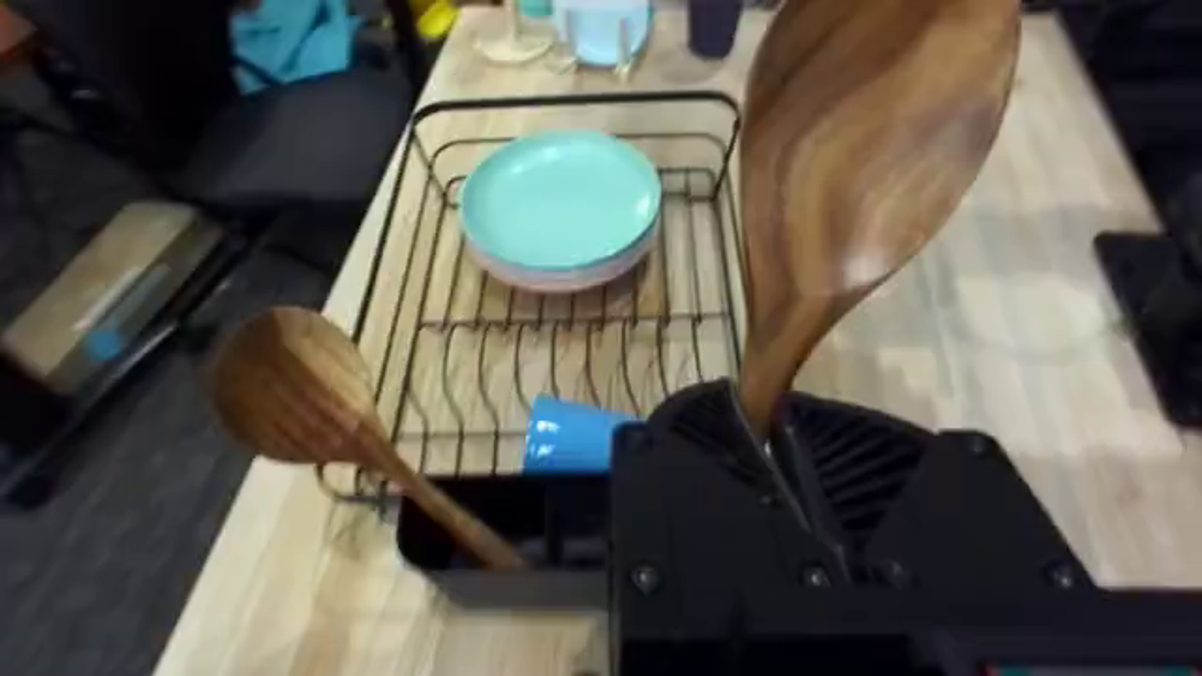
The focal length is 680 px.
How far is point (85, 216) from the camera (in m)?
2.021
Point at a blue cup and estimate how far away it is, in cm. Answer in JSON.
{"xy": [570, 429], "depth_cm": 43.2}
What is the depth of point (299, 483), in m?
0.517
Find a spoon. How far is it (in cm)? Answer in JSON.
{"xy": [293, 400], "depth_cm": 33.5}
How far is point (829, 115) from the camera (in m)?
0.173
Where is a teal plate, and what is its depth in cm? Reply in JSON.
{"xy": [560, 194], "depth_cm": 62.5}
